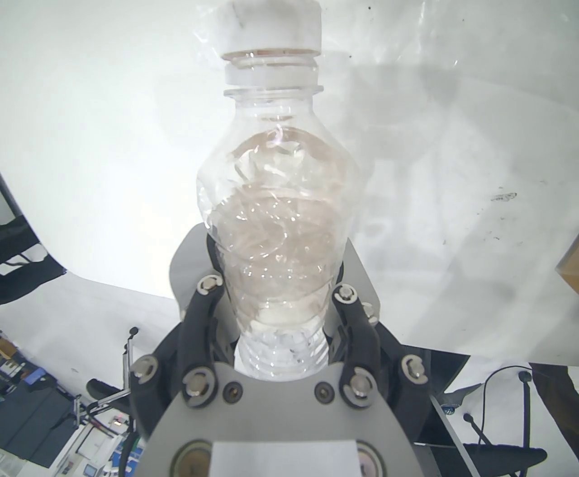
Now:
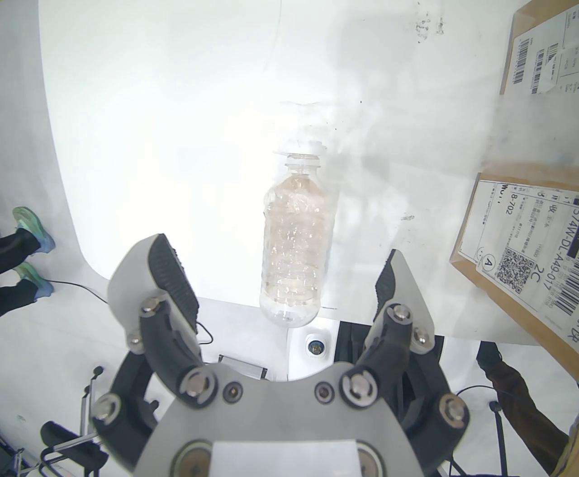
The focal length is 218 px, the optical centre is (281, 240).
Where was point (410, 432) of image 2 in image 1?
on the gripper
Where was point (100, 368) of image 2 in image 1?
[135, 329]
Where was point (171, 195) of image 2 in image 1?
[107, 171]
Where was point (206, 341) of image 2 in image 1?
hidden
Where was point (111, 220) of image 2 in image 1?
[55, 209]
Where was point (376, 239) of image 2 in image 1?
[437, 233]
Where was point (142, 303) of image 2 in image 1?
moved
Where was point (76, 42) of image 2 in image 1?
out of view
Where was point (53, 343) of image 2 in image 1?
[90, 307]
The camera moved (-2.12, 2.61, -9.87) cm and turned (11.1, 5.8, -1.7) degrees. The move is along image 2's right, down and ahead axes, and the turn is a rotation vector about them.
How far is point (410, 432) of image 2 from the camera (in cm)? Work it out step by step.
Same point in image 1: it moves with the camera, so can't triangulate
Depth by eye ≈ 6.0 cm
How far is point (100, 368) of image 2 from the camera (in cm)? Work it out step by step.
Same point in image 1: (135, 329)
Lens distortion: too large to triangulate
Depth by eye ≈ 142.5 cm
